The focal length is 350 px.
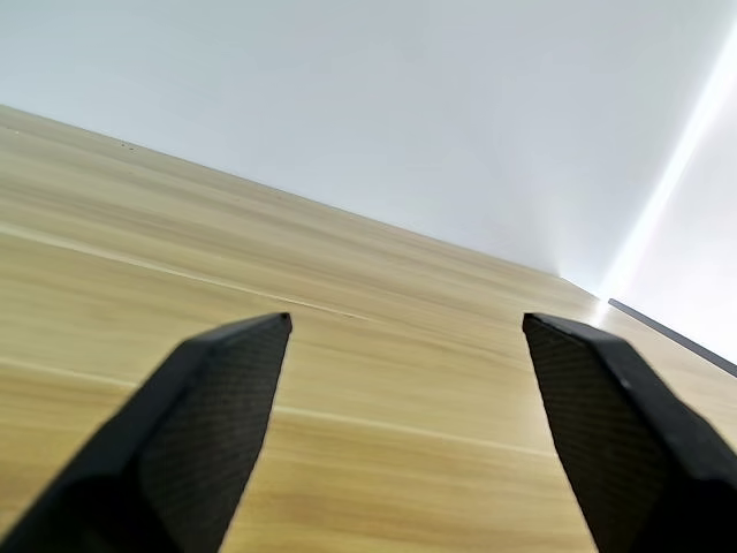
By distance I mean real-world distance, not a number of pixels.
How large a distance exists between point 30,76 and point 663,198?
1.107 metres

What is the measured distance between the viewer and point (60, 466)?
12.3 cm

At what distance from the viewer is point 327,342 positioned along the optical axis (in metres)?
0.249

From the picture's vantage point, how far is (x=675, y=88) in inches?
23.82

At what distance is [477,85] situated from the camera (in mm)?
562

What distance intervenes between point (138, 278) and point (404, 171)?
1.545 feet

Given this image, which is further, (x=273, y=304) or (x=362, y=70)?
(x=362, y=70)

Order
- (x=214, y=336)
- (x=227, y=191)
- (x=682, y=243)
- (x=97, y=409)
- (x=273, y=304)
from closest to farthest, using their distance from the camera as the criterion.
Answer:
(x=214, y=336) → (x=97, y=409) → (x=273, y=304) → (x=227, y=191) → (x=682, y=243)

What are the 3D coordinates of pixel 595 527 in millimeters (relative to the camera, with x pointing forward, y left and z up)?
(66, -42, -44)

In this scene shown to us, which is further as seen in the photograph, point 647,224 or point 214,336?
point 647,224

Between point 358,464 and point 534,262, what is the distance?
2.212 feet

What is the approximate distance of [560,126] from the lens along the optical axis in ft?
1.995

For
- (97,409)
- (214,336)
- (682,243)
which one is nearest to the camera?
(214,336)

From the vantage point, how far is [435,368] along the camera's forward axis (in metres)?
0.264

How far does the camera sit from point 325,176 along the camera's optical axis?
23.50 inches

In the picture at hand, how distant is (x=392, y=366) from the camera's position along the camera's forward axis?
247 mm

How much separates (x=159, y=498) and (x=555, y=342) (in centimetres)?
8.1

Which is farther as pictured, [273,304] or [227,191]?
[227,191]

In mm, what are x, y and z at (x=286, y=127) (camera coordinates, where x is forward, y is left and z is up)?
(554, 139, 268)

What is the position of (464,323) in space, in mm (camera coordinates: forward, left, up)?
(364, -94, -28)

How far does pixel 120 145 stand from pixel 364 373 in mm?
554

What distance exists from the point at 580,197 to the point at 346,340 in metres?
0.628

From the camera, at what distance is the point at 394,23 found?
0.511m
